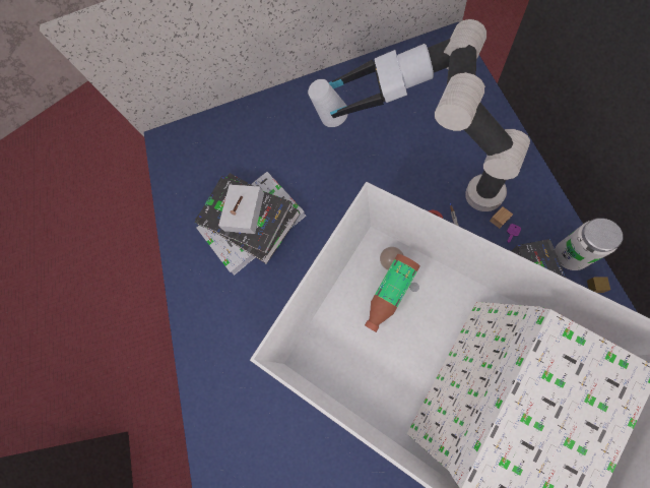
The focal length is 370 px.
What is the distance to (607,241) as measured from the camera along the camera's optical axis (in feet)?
2.35

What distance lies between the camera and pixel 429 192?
3.130 ft

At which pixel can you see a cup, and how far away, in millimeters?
(326, 102), 831 millimeters

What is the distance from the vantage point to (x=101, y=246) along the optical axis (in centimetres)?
206.1

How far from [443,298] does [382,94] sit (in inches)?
18.70

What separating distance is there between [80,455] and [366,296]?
52.39 inches

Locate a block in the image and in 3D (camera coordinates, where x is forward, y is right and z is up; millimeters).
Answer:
[598, 285], at (796, 582, -87)

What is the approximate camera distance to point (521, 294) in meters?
0.78

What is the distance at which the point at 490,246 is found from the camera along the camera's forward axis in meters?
0.67

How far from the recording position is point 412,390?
802 millimetres

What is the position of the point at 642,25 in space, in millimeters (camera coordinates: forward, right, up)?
(835, 708, 486)

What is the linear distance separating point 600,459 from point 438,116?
1.964ft

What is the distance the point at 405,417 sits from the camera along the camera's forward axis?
787 mm

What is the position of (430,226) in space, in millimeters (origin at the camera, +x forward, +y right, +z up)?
(742, 208, 35)

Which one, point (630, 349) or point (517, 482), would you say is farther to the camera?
point (630, 349)

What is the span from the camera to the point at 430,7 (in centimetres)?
105.4

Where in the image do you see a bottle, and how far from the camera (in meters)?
(391, 291), 0.794 meters

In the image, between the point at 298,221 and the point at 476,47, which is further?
the point at 298,221

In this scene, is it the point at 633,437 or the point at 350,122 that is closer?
the point at 633,437

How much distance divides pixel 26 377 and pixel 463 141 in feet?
7.39
